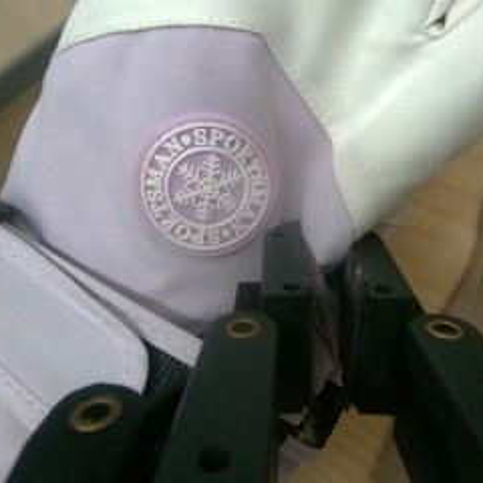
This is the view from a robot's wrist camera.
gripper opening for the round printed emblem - 2.6 centimeters
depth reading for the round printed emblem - 8.8 centimeters
